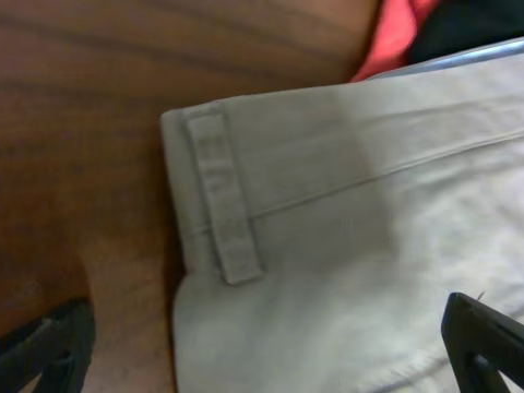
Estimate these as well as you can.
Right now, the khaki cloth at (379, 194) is 6.2 cm from the gripper tips.
